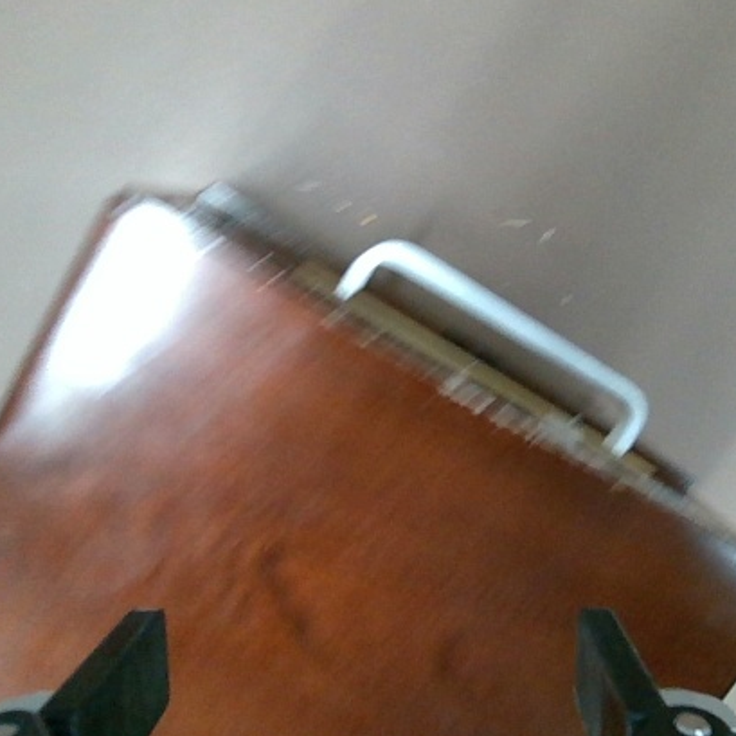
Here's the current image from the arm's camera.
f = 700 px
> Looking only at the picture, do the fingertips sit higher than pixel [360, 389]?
No.
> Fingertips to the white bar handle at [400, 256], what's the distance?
33.6 cm away.
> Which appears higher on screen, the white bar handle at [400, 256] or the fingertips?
The white bar handle at [400, 256] is higher in the frame.
